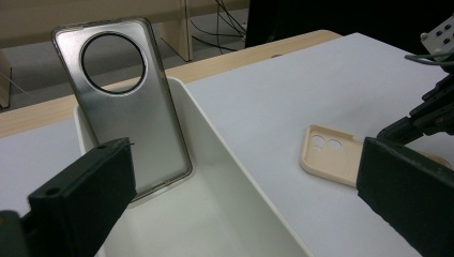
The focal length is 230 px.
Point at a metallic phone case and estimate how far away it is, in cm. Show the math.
Location: (131, 114)
Opposite edges: (97, 23), (164, 185)
Size in the image = √((164 - 97)² + (185 - 23)²) = 175 px
Real size ≈ 16.3 cm
Distance = focal length × real size / size in the image = 230 × 16.3 / 175 = 21.4 cm
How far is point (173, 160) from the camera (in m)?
0.246
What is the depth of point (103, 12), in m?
1.344
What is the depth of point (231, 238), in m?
0.207
